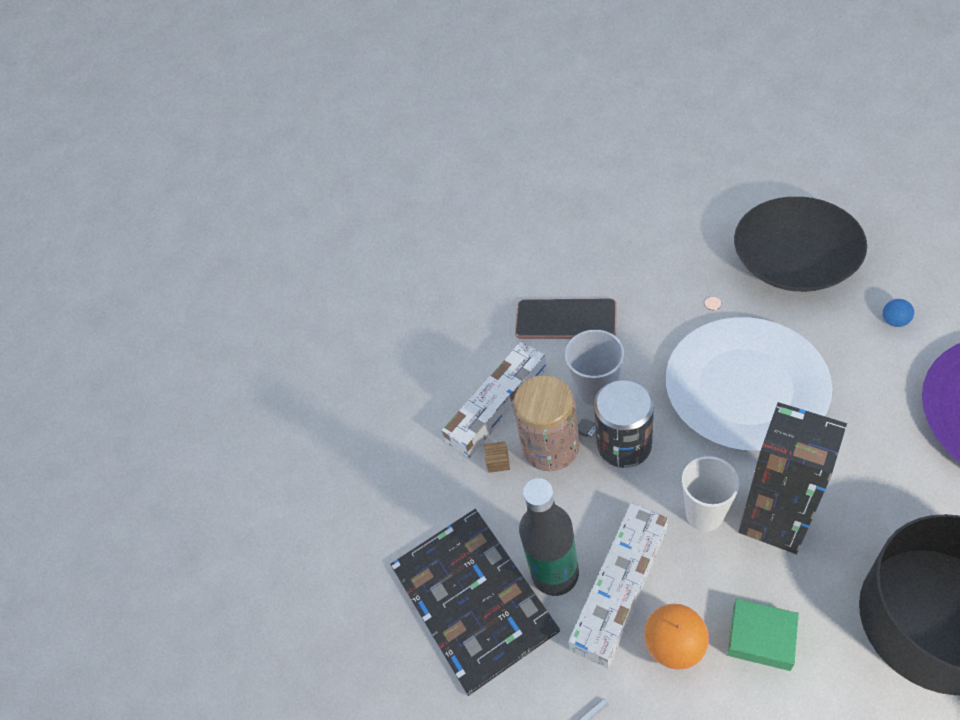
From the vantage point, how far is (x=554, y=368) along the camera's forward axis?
1.193 meters

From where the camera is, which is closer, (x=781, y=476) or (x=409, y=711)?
(x=781, y=476)

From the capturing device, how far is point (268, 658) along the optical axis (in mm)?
1010

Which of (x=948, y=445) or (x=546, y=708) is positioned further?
(x=948, y=445)

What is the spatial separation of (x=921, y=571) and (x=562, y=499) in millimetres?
430

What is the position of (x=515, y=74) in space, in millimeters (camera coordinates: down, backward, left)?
(-565, -1607, -70)

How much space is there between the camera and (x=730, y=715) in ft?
2.938

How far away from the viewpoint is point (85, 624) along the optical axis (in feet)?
3.521

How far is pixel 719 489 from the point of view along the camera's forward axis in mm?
1007

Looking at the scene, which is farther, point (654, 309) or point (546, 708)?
point (654, 309)

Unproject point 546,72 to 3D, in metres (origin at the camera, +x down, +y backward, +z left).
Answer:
(-0.565, -1.596, -0.131)

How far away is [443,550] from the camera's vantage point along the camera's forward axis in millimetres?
1046

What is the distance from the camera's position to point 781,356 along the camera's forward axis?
3.737 feet

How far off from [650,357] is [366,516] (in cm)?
46.2

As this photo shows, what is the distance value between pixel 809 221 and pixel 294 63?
1.114 metres

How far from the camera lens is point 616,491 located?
1.068 meters

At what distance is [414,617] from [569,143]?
2.886 ft
